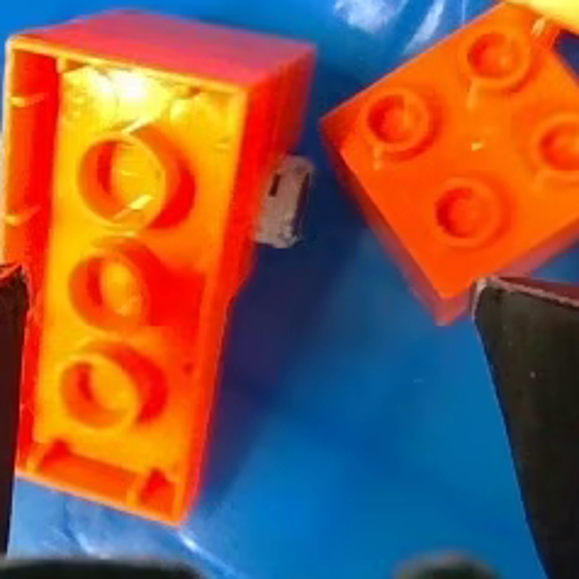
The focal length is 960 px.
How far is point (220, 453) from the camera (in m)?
0.142
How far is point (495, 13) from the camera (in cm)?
13.8
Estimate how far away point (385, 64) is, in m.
0.153
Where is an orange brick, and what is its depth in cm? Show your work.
Pixel: (478, 154)
Opposite edges: (421, 56), (548, 255)
Apparent size = √((548 - 421)² + (255 - 56)²) = 236 px
Real size ≈ 3.3 cm
Distance from the camera = focal length × real size / apparent size = 960 × 3.3 / 236 = 13.4 cm
